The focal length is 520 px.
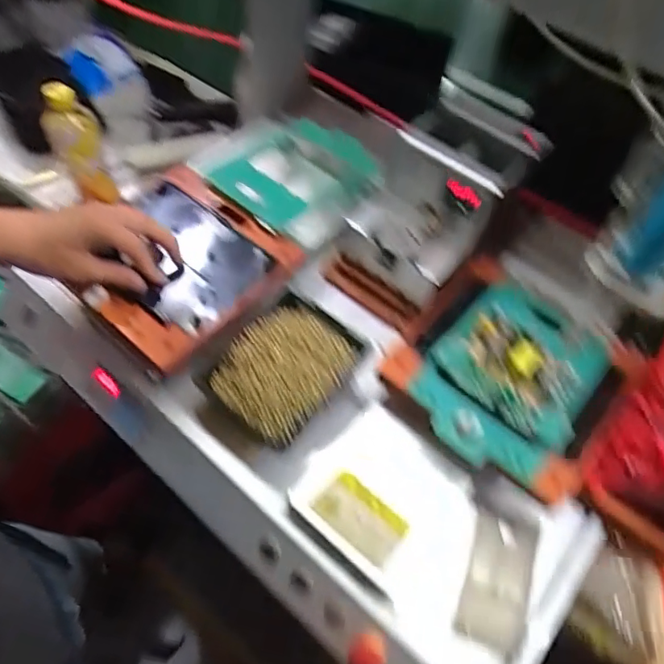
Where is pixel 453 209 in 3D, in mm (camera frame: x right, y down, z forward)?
(133, -135, 575)

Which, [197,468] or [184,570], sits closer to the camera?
[197,468]

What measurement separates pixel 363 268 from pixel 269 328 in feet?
0.468

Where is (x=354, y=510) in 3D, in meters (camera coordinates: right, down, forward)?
(0.019, 0.154, 0.452)

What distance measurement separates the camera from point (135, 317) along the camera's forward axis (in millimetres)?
502

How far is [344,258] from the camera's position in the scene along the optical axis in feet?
2.001

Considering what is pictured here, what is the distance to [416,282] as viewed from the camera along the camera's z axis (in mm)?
564

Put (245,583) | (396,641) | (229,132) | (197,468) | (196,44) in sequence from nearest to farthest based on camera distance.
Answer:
1. (396,641)
2. (197,468)
3. (229,132)
4. (196,44)
5. (245,583)

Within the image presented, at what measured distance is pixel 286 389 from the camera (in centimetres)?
48.5

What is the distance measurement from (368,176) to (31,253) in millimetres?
384

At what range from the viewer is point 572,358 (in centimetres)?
54.5

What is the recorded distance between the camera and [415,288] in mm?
569

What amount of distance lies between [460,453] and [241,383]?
0.209 metres

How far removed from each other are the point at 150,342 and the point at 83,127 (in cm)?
40.7

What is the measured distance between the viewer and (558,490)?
0.455 meters

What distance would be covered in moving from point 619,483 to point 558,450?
0.091 meters

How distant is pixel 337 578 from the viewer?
0.448m

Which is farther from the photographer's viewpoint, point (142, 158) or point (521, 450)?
point (142, 158)

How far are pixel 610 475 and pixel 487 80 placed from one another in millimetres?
934

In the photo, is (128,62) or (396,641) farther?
(128,62)

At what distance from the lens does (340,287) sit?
0.619 metres

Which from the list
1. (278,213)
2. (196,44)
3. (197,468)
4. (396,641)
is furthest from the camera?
(196,44)

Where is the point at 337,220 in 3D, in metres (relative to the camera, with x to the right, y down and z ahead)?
(0.006, -0.128, 0.598)
